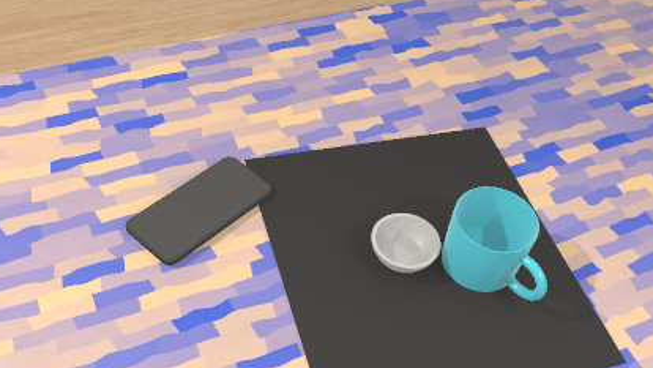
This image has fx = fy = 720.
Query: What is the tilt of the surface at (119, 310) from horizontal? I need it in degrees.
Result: 0°.
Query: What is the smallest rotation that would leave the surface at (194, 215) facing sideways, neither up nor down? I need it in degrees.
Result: 90°.
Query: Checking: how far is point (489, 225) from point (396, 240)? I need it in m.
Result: 0.102 meters.
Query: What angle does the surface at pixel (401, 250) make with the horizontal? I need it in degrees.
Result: 0°.
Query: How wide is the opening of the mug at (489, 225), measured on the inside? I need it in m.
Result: 0.081 meters.
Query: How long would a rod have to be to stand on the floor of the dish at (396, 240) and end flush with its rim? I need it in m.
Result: 0.021 meters.
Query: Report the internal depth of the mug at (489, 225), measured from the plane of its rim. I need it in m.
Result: 0.059 meters.
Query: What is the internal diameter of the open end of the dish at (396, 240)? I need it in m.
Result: 0.062 meters.
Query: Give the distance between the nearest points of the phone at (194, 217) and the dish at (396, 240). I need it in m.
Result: 0.119 meters.
